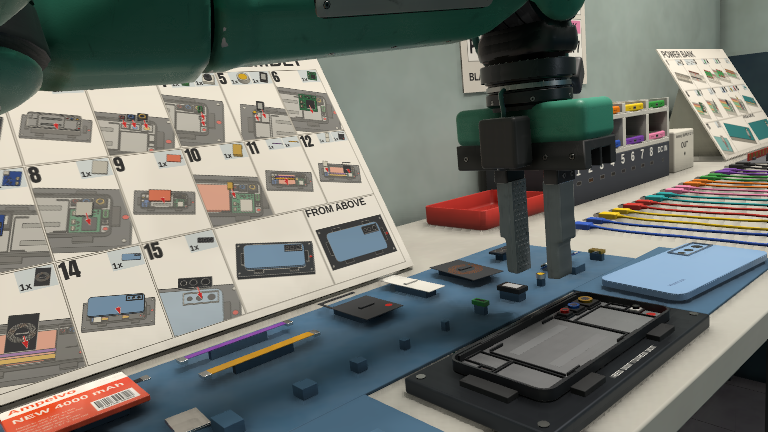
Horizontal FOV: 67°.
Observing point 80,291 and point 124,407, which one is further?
point 80,291

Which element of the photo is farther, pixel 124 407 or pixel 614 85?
pixel 614 85

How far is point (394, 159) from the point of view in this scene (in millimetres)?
928

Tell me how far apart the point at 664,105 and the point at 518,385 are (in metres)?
0.998

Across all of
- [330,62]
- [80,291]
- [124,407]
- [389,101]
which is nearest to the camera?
[124,407]

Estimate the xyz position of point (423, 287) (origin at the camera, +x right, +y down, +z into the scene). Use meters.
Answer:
(0.038, 0.068, 0.552)

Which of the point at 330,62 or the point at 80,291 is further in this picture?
the point at 330,62

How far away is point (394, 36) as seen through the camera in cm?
33.8

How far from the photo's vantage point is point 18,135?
486 millimetres

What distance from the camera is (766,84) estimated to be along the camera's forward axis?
1727 mm

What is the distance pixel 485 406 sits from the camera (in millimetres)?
326

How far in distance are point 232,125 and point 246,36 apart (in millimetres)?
343

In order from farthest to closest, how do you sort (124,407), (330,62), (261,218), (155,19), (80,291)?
(330,62) > (261,218) > (80,291) > (124,407) > (155,19)

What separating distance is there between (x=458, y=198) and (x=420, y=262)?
0.289 meters

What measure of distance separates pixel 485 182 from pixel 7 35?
0.944m

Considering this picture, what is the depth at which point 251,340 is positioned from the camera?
18.50 inches

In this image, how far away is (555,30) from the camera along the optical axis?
15.60 inches

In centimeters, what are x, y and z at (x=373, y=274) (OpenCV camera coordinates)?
(-1.1, 6.3, 62.2)

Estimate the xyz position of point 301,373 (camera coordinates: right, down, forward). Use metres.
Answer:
(-0.058, 0.112, 0.410)

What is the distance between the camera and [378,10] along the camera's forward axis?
31.4 cm

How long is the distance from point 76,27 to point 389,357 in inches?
11.50

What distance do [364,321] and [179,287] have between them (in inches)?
6.43

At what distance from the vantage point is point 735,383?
190.0 cm
